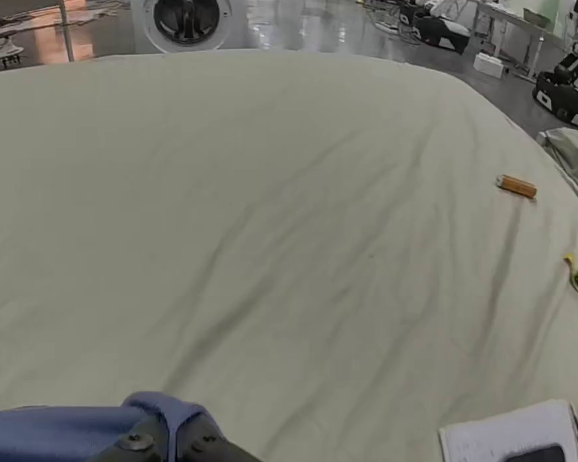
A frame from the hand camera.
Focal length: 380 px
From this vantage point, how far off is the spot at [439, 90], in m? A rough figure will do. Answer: 0.86 m
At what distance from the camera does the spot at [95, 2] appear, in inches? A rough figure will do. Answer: 189 in
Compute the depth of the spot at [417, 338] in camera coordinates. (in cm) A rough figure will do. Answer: 32 cm
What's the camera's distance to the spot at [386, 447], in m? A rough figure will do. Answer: 0.25 m
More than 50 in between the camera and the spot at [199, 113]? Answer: no
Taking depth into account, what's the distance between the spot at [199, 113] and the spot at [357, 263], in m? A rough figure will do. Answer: 0.36 m
